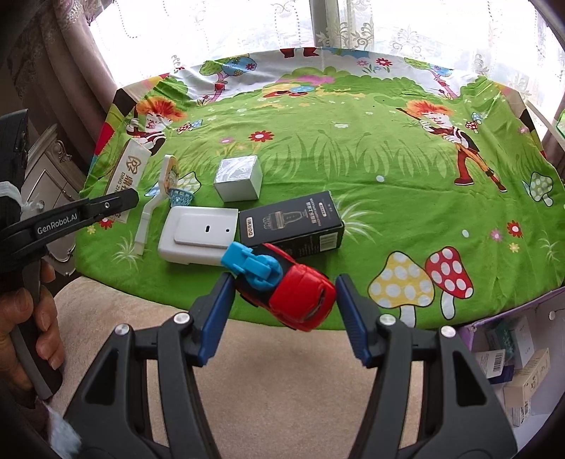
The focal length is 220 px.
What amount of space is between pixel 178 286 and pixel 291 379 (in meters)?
0.149

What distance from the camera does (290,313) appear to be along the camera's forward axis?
93mm

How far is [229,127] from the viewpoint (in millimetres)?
351

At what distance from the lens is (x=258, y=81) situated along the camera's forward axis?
483mm

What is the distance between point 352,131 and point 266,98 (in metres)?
0.221

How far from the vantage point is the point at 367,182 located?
0.777 feet

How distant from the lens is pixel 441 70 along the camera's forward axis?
1.275ft

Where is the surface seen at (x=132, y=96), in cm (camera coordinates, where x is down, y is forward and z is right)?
(-27.6, 33.7, -34.2)

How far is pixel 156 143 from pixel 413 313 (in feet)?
1.636

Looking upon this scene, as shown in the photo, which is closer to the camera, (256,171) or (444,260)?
(444,260)

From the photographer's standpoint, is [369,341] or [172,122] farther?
[172,122]

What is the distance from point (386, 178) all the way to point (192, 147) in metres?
0.301

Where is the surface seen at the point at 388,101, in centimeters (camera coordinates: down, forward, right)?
(-24.0, 35.7, 20.9)

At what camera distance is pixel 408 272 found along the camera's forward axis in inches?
6.77

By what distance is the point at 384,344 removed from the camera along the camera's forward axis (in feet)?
0.215

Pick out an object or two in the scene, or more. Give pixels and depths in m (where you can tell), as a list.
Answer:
- silver-white cube box (239,178): 0.219 m
- cabinet (42,177)
- white toy basketball hoop (162,198)
- black DORMI box (293,222): 0.173 m
- green cartoon cloth (353,159): 0.262 m

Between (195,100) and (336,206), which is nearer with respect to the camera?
(336,206)

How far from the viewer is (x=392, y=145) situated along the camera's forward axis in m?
0.272
